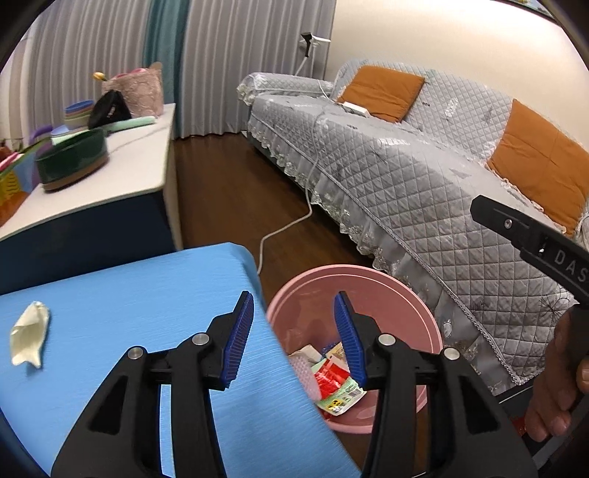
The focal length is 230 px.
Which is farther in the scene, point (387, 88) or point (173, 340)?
point (387, 88)

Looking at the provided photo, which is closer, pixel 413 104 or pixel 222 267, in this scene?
pixel 222 267

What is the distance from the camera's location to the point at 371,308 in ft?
1.20

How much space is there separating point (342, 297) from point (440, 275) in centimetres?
47.3

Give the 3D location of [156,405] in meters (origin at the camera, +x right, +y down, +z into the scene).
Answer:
(-0.050, 0.060, 0.054)

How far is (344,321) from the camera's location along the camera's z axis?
3.79 inches

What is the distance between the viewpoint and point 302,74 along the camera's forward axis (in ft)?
5.49

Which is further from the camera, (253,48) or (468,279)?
(253,48)

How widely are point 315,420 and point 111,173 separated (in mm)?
376

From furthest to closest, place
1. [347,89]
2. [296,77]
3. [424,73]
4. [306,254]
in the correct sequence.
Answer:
[296,77], [347,89], [424,73], [306,254]

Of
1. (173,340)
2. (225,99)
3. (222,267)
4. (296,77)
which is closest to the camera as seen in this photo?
(173,340)

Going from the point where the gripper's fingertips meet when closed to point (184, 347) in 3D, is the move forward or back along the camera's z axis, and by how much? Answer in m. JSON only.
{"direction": "back", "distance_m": 0.062}

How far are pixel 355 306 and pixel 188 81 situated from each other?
201.1 centimetres

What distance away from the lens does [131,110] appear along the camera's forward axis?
493 mm

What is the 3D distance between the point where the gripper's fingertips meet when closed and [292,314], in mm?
213

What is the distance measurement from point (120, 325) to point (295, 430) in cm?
20.0

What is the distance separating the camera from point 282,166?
42.33 inches

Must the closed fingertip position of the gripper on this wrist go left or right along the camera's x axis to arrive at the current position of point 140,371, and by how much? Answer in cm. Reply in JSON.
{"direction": "left", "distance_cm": 5.2}

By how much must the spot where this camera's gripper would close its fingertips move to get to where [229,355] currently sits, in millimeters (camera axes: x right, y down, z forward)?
(-23, 7, -58)

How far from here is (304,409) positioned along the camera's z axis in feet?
0.50

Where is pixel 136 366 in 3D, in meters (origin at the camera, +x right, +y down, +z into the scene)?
(-0.055, 0.044, 0.055)

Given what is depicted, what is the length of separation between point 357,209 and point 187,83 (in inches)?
69.62

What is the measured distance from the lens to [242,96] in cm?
135.4

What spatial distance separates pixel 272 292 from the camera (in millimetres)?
625

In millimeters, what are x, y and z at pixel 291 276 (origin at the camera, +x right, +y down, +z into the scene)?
(-12, 112, 683)

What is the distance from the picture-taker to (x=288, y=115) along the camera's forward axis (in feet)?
3.06

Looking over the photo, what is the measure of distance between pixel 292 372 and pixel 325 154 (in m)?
0.72
